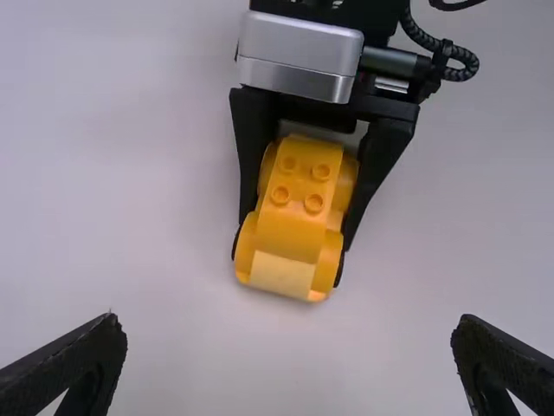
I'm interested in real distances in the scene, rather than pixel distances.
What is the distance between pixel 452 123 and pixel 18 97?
0.324 meters

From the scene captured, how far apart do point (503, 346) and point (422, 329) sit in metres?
0.138

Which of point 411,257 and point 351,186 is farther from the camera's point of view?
point 411,257

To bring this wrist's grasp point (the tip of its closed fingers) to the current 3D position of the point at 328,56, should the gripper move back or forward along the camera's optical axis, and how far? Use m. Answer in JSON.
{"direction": "forward", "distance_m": 0.041}

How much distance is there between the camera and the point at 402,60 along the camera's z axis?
161 mm

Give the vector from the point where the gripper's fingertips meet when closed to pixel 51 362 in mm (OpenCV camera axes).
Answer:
(-47, -4, -28)

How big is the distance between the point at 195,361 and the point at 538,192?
0.849ft

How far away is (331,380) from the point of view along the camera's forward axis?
0.615 feet

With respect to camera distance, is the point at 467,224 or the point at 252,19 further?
the point at 467,224

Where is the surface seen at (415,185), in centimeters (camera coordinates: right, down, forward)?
(9.3, -1.9, 23.7)

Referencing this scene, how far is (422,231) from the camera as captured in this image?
0.225 meters

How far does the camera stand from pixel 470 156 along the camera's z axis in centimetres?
24.9

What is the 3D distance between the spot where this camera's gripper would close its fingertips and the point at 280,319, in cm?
10.7

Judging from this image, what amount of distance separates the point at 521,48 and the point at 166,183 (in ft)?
1.054

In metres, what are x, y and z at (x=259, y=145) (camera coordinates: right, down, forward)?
(-0.014, -0.035, 0.182)

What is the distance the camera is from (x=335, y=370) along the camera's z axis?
0.189 meters

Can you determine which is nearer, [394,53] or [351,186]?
[394,53]

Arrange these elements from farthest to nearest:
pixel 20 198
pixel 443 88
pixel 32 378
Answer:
pixel 443 88 → pixel 20 198 → pixel 32 378

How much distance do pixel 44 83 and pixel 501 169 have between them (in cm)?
34.5

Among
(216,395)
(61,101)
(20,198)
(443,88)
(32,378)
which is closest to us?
(32,378)

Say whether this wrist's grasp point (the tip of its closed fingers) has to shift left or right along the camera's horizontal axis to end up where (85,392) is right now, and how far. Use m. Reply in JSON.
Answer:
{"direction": "left", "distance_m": 0.049}

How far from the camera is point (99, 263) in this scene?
8.00 inches

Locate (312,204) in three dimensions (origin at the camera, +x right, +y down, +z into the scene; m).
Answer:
(0.014, -0.004, 0.170)

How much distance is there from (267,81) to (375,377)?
0.166 m

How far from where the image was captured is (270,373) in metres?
0.187

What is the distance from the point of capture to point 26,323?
0.188 metres

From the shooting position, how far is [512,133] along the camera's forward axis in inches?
10.26
